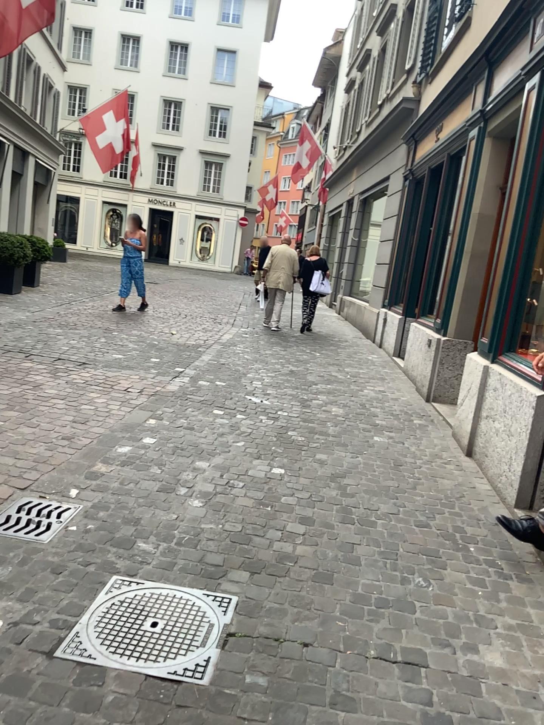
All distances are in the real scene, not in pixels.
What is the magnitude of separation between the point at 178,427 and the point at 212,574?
6.27 feet

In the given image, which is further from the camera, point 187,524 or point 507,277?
point 507,277

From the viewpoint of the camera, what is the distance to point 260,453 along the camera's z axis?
159 inches

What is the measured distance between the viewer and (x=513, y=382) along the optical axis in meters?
3.89

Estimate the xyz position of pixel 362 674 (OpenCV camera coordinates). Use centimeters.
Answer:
(30, 106, 200)

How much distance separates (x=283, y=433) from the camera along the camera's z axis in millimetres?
4512

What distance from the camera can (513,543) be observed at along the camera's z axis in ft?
10.0

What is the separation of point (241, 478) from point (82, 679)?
1.81 metres

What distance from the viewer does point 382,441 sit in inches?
180

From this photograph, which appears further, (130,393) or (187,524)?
(130,393)

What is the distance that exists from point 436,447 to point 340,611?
248 cm

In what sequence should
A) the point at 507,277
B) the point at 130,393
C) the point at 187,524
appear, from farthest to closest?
the point at 130,393, the point at 507,277, the point at 187,524

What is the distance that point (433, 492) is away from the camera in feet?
12.0

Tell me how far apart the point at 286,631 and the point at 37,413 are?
268 cm

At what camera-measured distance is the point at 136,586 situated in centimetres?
235

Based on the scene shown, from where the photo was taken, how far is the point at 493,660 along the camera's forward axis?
7.07 ft

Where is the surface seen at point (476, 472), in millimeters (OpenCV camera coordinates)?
(1383, 799, 4059)

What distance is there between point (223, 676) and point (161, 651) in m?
0.23

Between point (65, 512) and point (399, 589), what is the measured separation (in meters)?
1.58

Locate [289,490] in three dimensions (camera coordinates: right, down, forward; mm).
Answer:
(104, 783, 3479)

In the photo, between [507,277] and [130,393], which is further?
[130,393]

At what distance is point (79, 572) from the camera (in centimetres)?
242

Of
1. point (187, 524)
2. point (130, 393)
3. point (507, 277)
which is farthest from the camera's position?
point (130, 393)
